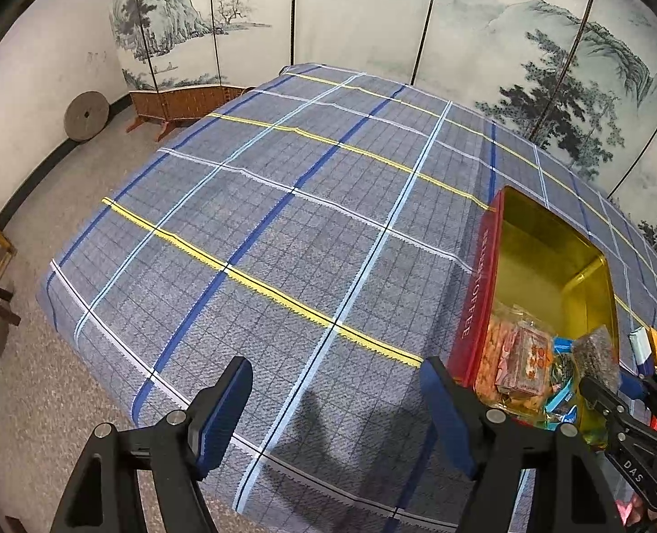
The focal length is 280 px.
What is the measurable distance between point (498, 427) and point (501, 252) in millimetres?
250

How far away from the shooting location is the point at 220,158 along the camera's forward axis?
1.021 feet

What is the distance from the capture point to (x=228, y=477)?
137 millimetres

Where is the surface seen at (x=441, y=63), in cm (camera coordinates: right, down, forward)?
(39.7, -74.4, 74.8)

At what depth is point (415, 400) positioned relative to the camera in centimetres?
17.6

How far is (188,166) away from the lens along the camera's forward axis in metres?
0.302

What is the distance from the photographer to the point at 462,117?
0.445 m

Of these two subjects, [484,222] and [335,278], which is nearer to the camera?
[335,278]

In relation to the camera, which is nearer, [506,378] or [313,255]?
[506,378]

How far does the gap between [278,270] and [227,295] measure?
0.047m

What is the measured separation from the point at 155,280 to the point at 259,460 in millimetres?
174

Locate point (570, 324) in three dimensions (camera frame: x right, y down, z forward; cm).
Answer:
(26.6, 5.8, 21.5)

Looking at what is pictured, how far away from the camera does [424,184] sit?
1.001ft

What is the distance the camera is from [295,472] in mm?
144

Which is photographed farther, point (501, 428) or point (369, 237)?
point (369, 237)

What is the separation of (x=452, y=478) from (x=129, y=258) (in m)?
0.342

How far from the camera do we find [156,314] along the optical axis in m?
0.199

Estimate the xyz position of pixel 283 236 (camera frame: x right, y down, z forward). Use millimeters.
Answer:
(-41, -27, 248)

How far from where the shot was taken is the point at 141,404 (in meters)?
0.158

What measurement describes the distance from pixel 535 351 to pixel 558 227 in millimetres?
181

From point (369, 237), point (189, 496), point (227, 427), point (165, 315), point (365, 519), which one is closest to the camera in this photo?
point (189, 496)

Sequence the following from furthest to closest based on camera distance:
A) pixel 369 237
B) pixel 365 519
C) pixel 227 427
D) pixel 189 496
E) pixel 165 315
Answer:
pixel 369 237, pixel 165 315, pixel 365 519, pixel 227 427, pixel 189 496

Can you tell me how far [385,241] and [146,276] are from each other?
224 mm
